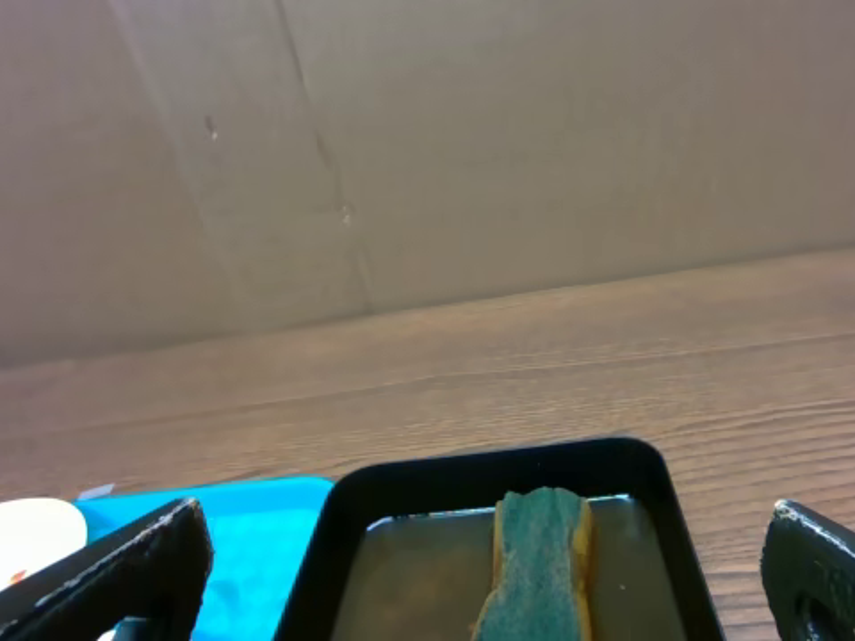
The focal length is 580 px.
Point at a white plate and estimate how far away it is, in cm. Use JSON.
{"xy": [8, 540], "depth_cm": 39.5}
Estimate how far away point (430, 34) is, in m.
0.51
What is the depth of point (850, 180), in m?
0.56
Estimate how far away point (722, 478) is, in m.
0.34
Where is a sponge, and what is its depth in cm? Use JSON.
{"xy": [533, 611], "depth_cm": 25.2}
